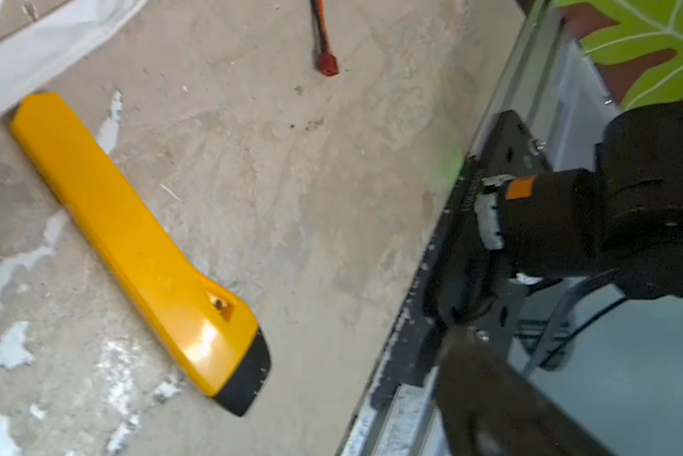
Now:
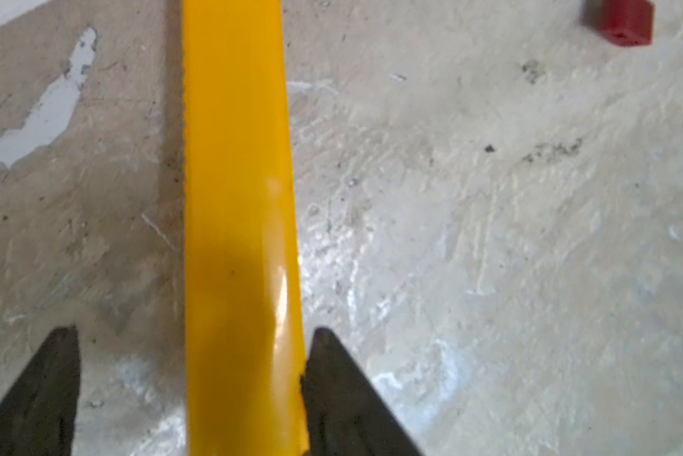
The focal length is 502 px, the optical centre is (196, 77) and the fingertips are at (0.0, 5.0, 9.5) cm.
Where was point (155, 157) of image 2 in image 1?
[161, 153]
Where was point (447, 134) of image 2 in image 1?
[276, 122]
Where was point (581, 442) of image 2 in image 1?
[356, 255]
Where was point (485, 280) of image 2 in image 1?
[305, 186]
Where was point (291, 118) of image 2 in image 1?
[215, 123]
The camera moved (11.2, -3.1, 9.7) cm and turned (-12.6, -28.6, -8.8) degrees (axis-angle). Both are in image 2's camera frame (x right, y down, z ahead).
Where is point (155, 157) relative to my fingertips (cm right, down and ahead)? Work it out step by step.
Match in image 1: (161, 153)
Lens distortion: small
With the camera's turn undone = (161, 153) rotated by (12.6, 28.6, 8.8) degrees = (421, 56)
Parallax in x = 421 − 155 = 266 px
Pixels from centre = 421 − 196 = 225 px
Depth = (focal length × move right − pixels from centre × move ahead) / parallax = (502 × 11.2 − 225 × 9.7) / 266 = (5622.4 − 2182.5) / 266 = 3439.9 / 266 = 12.9 cm
Right of the camera ≈ -1.1 cm
Down from the camera ≈ 1.9 cm
From the fingertips = (right, down, depth) − fingertips = (-1.1, 1.9, 12.9) − (0.0, 5.0, 9.5) = (-1.1, -3.1, 3.4) cm
If I closed now, would that point be between the fingertips? no
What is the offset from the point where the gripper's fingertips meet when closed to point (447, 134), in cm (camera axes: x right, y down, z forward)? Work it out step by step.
Match in image 1: (276, 122)
Lens distortion: small
With the camera's turn undone = (276, 122) rotated by (12.6, 28.6, 8.8) degrees = (582, 44)
Parallax in x = 582 − 447 = 135 px
Pixels from centre = 582 − 196 = 386 px
Depth = (focal length × move right − pixels from centre × move ahead) / parallax = (502 × 11.2 − 386 × 9.7) / 135 = (5622.4 − 3744.2) / 135 = 1878.2 / 135 = 13.9 cm
Right of the camera = (x − centre x) × depth / focal length = (447 − 196) × 13.9 / 502 = 7.0 cm
Down from the camera = (y − centre y) × depth / focal length = (134 − 77) × 13.9 / 502 = 1.6 cm
From the fingertips = (right, down, depth) − fingertips = (7.0, 1.6, 13.9) − (0.0, 5.0, 9.5) = (7.0, -3.4, 4.4) cm
If I closed now, would that point be between the fingertips? no
